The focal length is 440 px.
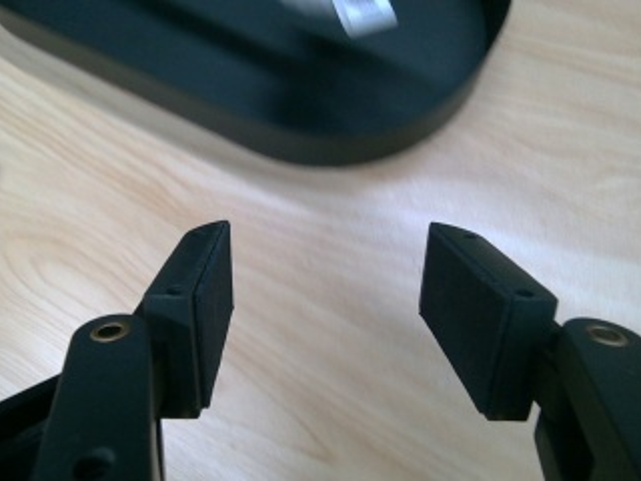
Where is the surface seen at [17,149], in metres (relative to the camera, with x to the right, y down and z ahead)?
(-0.150, -0.045, 0.205)

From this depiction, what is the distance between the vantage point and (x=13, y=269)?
186 millimetres

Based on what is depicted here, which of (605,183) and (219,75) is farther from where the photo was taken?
(219,75)

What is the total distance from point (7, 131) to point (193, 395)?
206 millimetres

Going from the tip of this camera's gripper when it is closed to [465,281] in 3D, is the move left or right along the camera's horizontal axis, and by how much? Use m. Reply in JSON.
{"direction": "right", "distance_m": 0.028}

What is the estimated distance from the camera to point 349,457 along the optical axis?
162mm

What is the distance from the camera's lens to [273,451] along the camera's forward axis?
0.16m

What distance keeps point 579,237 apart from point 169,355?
17.4 cm

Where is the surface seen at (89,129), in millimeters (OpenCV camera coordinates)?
(-114, -55, 207)

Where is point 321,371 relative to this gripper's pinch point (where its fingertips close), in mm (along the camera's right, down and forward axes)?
(-1, 45, 58)

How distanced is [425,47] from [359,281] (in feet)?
0.39

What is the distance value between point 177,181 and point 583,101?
189mm

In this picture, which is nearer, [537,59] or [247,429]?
[247,429]

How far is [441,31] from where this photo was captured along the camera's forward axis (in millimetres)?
215

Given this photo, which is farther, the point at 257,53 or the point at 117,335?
the point at 257,53

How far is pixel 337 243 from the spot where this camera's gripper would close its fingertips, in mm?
74

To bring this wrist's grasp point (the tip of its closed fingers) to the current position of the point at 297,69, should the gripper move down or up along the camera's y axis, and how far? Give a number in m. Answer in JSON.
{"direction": "up", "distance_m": 0.090}

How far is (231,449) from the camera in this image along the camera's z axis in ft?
0.54

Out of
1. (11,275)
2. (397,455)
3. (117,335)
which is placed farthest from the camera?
(11,275)

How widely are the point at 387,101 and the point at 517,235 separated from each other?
83mm

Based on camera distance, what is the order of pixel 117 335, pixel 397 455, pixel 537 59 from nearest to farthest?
pixel 117 335 < pixel 397 455 < pixel 537 59

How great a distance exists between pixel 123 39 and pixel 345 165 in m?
0.14

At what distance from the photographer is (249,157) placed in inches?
7.85

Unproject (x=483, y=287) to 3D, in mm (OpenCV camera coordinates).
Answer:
(30, 9, 82)

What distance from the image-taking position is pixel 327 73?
0.691ft

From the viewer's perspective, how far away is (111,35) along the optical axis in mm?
222

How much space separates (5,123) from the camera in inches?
8.24
